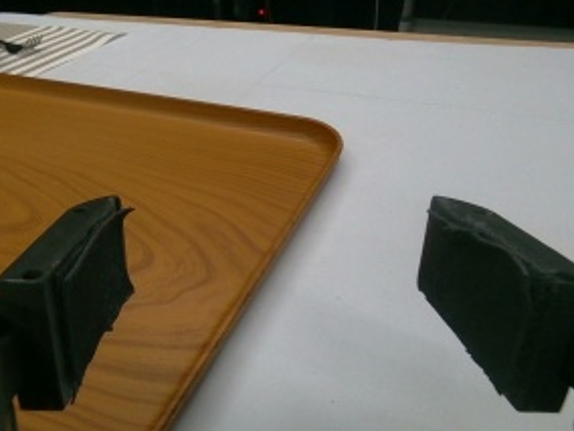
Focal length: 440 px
Question: What's the distance from my viewpoint to pixel 352,247?
1) 0.406 m
2) 0.186 m
Answer: 2

Question: From this vantage point, how far off is pixel 437,284?
1) 0.096 m
2) 0.057 m
Answer: 1

Question: what's the real distance pixel 352,247 to pixel 162,286
1) 0.019 m
2) 0.079 m
3) 0.039 m
4) 0.009 m
Answer: 2

Question: What's the z-distance of pixel 522,272 from the camera?
1) 0.075 m
2) 0.043 m
3) 0.131 m
4) 0.228 m
Answer: 1

Question: Is the camera closer to pixel 152,211 than to pixel 162,286?
1) No
2) Yes
Answer: 1

Question: Any idea how far pixel 437,284 is from pixel 522,272?
1) 0.023 m
2) 0.003 m
3) 0.012 m
4) 0.006 m
Answer: 1

